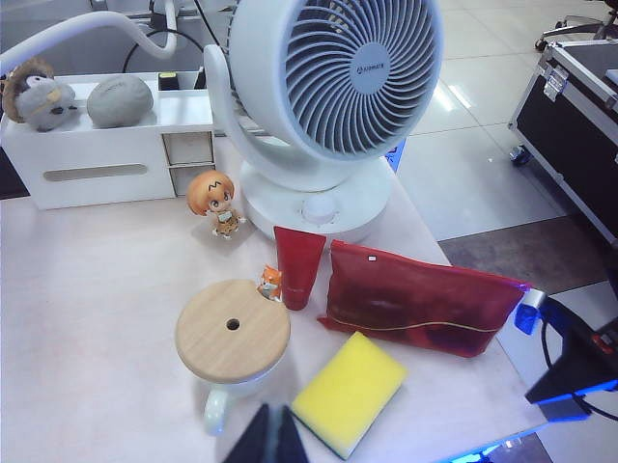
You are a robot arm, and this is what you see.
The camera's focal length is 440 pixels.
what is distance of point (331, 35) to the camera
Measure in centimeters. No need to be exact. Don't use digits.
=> thirty-eight centimetres
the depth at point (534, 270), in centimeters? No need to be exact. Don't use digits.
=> one hundred fifty-eight centimetres
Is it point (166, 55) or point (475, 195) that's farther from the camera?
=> point (475, 195)
